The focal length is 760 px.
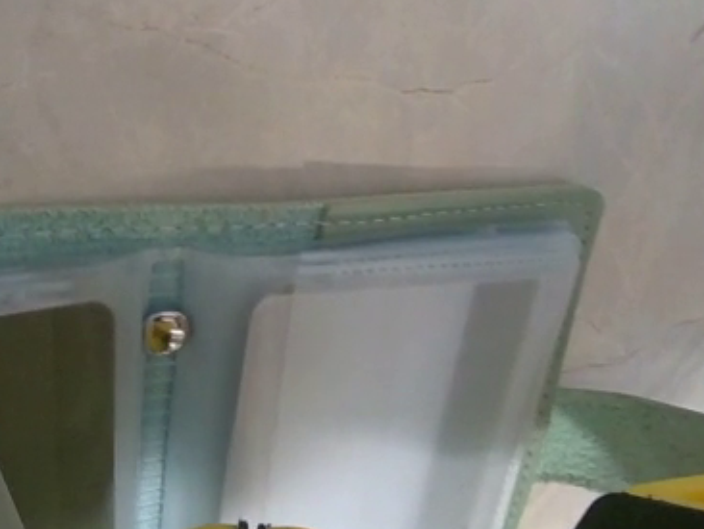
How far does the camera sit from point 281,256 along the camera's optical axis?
0.326 ft

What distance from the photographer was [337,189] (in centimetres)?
10.5

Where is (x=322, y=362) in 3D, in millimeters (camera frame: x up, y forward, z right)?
(-14, 111, -5)

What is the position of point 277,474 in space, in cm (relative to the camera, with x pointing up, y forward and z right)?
(-3.2, 11.5, -1.1)

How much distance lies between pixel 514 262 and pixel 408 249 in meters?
0.024

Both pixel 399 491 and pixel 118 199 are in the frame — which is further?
pixel 399 491

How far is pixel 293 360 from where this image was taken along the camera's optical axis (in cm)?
10.8

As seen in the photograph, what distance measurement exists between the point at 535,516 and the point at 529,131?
0.090 metres

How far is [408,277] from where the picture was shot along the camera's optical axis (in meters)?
0.114

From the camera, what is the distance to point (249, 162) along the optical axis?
0.312ft

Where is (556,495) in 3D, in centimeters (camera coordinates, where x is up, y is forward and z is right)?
(-5.1, 17.1, 4.4)

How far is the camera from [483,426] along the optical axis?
141 mm

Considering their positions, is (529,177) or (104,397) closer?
(104,397)

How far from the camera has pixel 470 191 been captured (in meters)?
0.120

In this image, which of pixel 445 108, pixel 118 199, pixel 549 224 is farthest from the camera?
pixel 549 224

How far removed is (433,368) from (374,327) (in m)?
0.017

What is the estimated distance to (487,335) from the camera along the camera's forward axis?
0.131 metres

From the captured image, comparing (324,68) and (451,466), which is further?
(451,466)

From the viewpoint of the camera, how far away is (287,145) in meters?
0.098

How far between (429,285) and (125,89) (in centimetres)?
5.6

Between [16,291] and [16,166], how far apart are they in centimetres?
1.4

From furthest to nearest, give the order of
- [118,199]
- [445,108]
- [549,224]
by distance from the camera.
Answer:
[549,224]
[445,108]
[118,199]

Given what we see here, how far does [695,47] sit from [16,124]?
11.5 cm
